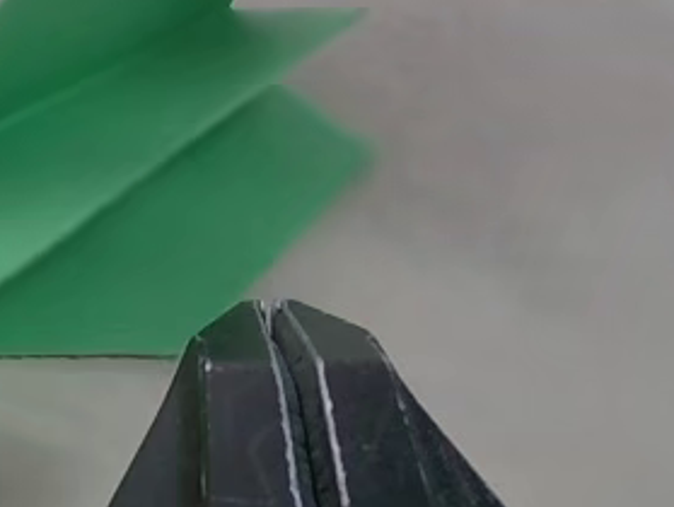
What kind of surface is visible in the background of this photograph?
A plain, light grey surface
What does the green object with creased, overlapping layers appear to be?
A piece of folded paper
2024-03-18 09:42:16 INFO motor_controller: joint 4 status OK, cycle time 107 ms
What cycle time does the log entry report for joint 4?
107 ms
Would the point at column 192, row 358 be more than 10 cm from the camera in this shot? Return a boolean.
False
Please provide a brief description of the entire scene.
A green object that looks like folded paper extends in from the left side of the view and rests on a plain grey surface. The dark jaws of a gripper, closed together, point upward from the bottom edge. The right side of the surface is empty.
